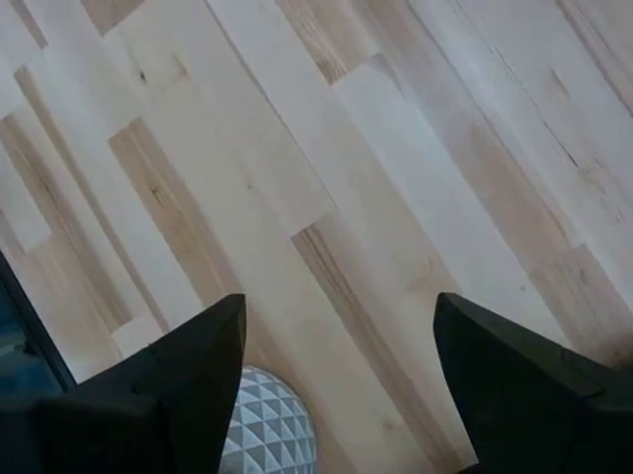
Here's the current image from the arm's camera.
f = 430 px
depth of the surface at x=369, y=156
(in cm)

31.9 cm

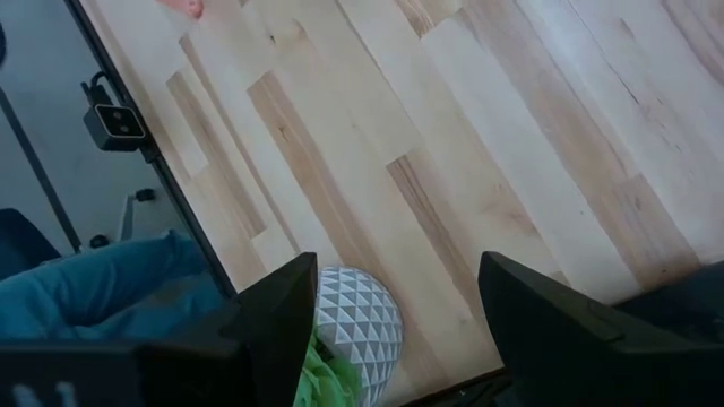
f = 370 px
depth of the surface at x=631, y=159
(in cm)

28.4 cm

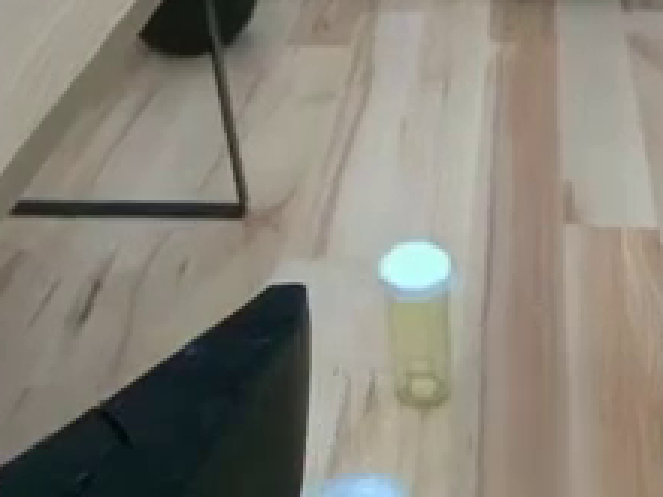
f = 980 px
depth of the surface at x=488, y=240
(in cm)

46.1 cm

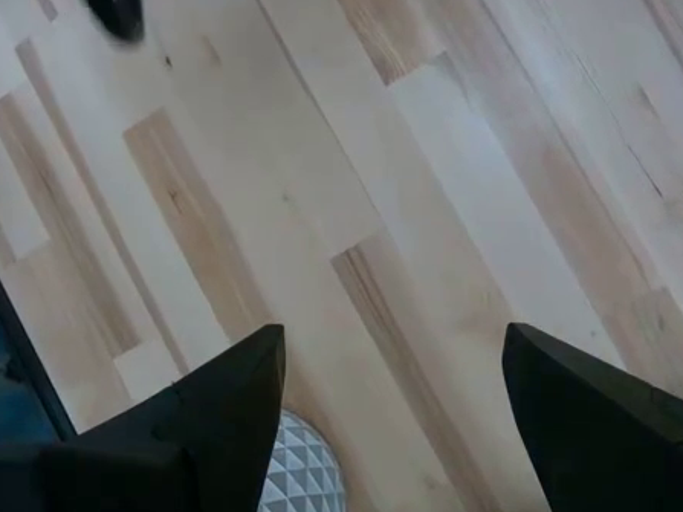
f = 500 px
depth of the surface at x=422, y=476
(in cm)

32.2 cm

